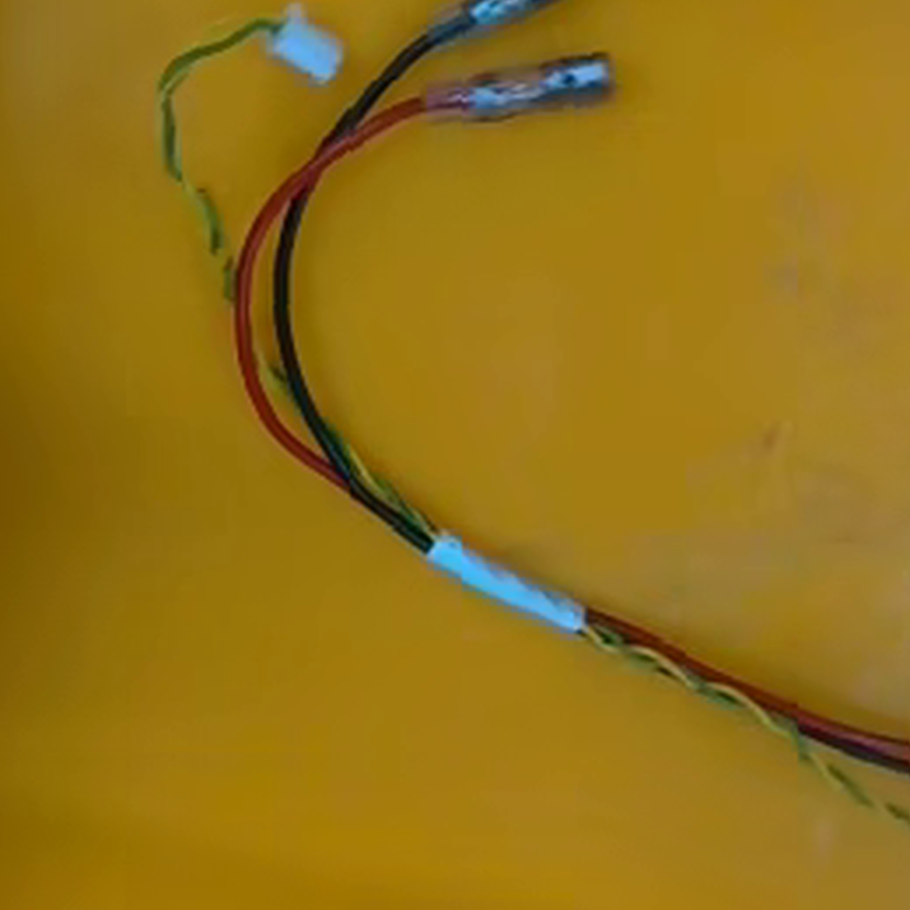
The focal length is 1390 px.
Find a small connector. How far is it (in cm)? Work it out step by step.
Pixel: (568, 82)
Edge pixels: (429, 105), (609, 76)
Span in pixels = √((609 − 429)² + (105 − 76)²) = 182 px
Actual span ≈ 2.2 cm
Depth = focal length × actual span / span in pixels = 1390 × 2.2 / 182 = 16.8 cm
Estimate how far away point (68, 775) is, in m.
0.219
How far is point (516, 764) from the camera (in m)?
0.210
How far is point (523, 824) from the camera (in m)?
0.214
